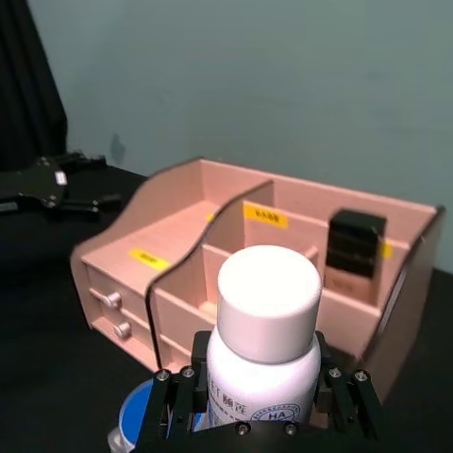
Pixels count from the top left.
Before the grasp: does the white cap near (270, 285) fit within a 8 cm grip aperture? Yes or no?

yes

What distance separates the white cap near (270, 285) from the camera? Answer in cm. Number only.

11.8

